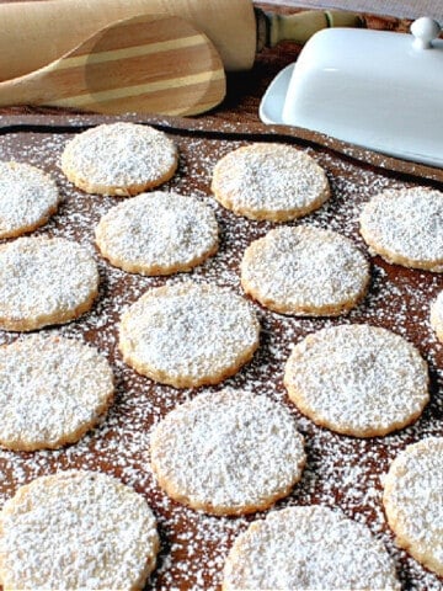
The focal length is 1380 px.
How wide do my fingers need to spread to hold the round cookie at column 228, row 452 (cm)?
6.0 cm.
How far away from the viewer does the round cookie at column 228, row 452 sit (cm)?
67.1 cm.
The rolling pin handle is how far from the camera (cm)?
100.6 cm.
